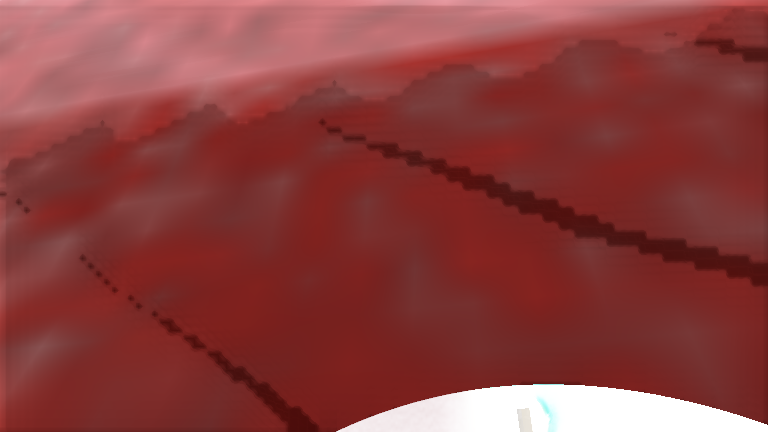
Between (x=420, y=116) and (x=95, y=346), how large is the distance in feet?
0.061

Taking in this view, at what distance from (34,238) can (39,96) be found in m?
0.016

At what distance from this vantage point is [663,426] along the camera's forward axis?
8.397ft

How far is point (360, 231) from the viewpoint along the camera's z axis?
0.027m

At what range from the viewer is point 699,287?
0.021 metres

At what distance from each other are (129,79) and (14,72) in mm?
12

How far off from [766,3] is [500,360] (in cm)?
2.6

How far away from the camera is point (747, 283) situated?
0.067ft

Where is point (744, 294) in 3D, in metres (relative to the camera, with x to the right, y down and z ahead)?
(0.012, 0.003, 0.020)

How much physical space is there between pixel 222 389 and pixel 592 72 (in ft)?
0.077

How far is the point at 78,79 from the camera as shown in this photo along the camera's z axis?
0.141 ft

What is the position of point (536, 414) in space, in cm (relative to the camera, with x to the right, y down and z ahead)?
(62.0, 80.7, 247.1)

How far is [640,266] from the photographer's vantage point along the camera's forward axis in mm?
22

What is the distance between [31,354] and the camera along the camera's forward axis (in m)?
0.025

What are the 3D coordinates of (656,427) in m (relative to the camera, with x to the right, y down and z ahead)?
(1.152, 0.894, 2.569)

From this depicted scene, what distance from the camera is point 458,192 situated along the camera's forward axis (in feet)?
0.089

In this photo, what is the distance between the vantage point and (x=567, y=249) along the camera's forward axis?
0.023 meters
